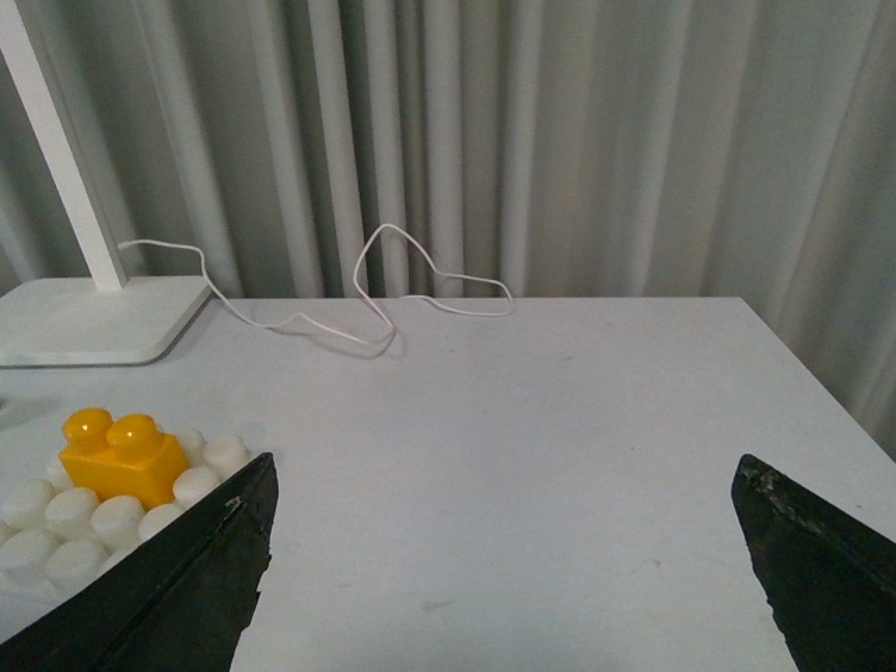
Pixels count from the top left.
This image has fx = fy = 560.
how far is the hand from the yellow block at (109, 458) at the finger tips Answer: about 11.6 inches
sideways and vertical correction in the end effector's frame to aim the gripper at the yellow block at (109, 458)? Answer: 7.9 inches left, 5.6 inches down
